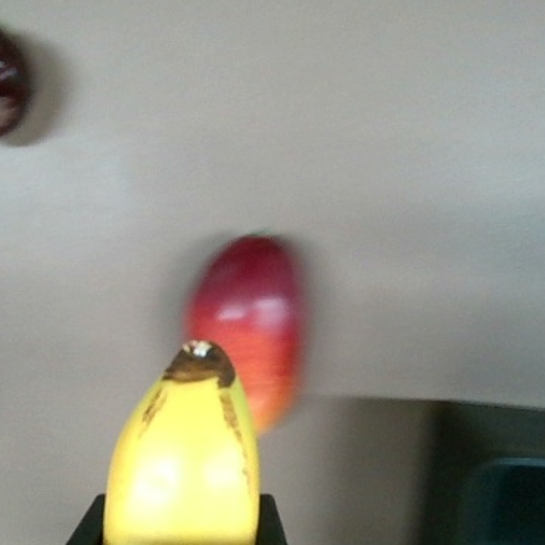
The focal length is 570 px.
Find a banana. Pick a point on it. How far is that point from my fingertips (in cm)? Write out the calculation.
Where the fingertips would meet: at (182, 544), depth ≈ 16.4 cm
Banana: at (181, 488), depth ≈ 12.3 cm
Forward = object depth − fingertip depth = 12.3 − 16.4 = -4.1 cm
Right of the fingertips ≈ 0.3 cm
Down from the fingertips ≈ -2.8 cm
Total distance = √(forward² + right² + down²) = √((-4.1)² + 0.3² + (-2.8)²) = 5.0 cm
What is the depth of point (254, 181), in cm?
33.6
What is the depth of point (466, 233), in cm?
33.3
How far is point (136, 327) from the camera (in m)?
0.359
